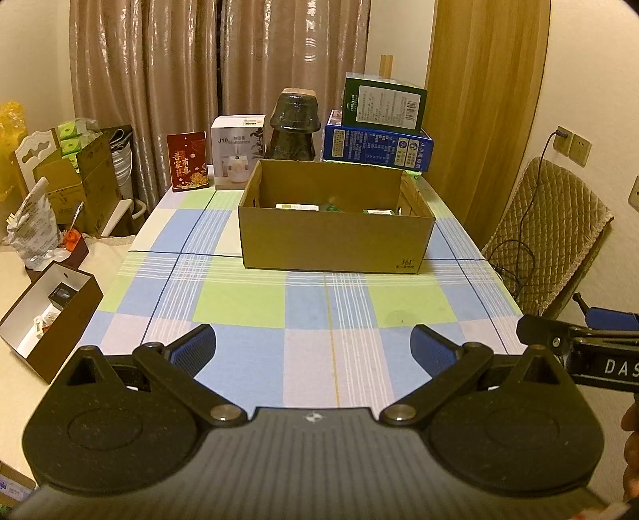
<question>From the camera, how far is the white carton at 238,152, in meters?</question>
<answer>0.717 meters</answer>
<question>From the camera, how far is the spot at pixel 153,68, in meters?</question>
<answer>1.259 meters</answer>
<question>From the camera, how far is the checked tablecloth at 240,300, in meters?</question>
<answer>0.483 meters</answer>
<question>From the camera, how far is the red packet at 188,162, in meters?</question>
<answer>0.712 meters</answer>
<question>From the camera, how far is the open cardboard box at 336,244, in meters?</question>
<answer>0.514 meters</answer>
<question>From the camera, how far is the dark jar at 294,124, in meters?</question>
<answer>0.659 meters</answer>
